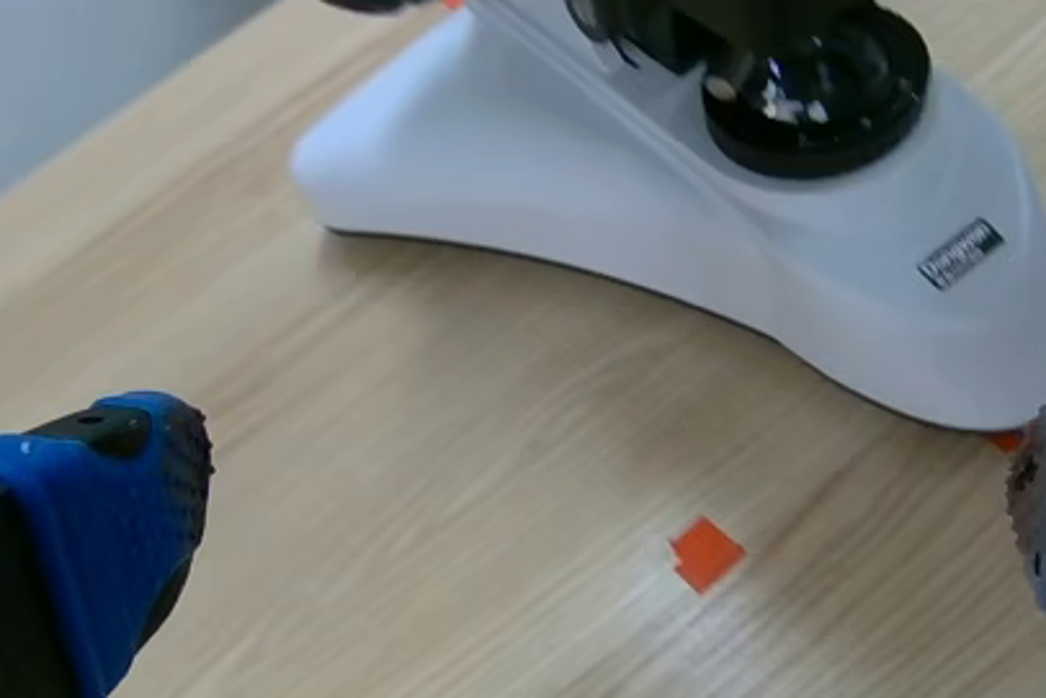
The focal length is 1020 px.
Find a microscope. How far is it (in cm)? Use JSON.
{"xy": [671, 101], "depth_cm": 31.4}
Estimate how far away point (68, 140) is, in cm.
118.0
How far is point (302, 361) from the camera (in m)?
0.402
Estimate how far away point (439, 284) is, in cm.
40.3
